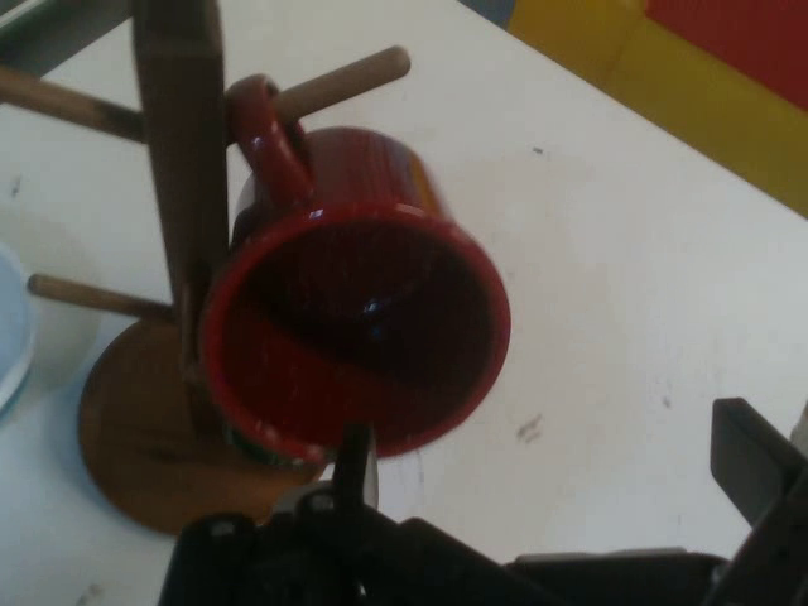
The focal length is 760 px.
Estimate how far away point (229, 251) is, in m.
0.29
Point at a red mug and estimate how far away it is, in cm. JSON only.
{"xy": [357, 308], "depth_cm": 33.7}
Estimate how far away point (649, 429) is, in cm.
52.3
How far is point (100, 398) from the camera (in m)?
0.45
